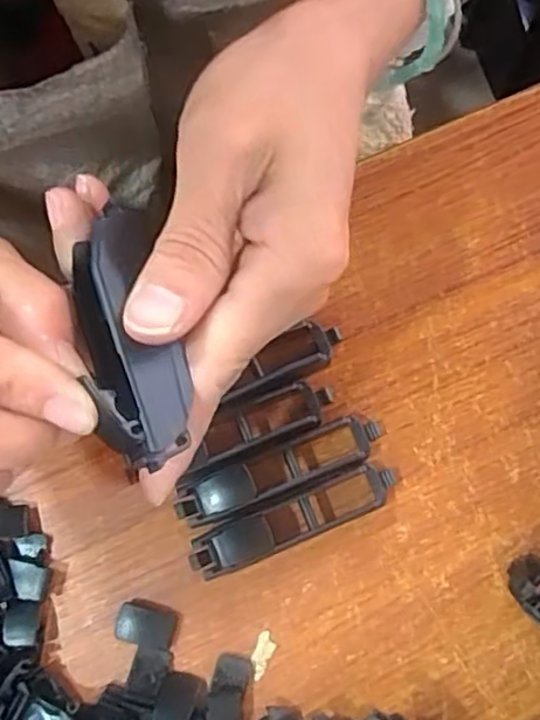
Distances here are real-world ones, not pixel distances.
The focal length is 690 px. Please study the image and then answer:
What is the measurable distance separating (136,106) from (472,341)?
22.9cm

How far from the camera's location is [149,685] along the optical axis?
0.24 m

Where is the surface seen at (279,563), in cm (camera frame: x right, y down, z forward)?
(0.4, 7.4, 24.9)

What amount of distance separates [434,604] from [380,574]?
0.02 meters

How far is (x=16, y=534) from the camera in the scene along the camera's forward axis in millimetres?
252

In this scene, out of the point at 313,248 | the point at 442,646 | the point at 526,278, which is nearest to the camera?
the point at 313,248

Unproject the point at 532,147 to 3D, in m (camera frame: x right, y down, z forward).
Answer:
(0.107, -0.086, 0.278)

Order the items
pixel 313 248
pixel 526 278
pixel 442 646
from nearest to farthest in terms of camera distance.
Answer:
pixel 313 248 → pixel 442 646 → pixel 526 278

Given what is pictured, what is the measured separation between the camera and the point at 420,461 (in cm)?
25.6

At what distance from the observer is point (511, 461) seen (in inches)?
9.99

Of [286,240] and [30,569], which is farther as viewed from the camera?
[30,569]

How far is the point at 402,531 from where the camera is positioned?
25.1 cm

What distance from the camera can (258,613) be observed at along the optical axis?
24.7 centimetres

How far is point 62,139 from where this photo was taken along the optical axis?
0.38m

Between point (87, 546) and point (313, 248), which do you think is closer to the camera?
point (313, 248)

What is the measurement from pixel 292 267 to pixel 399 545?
0.13 meters

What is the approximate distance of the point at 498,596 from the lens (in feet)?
0.80

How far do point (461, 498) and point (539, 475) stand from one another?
0.102 feet

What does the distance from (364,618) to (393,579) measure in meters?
0.02

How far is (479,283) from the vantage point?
10.55 inches

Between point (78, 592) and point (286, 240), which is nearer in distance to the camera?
point (286, 240)

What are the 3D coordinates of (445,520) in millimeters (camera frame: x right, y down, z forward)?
(65, 60, 251)

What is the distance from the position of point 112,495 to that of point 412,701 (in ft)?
0.43
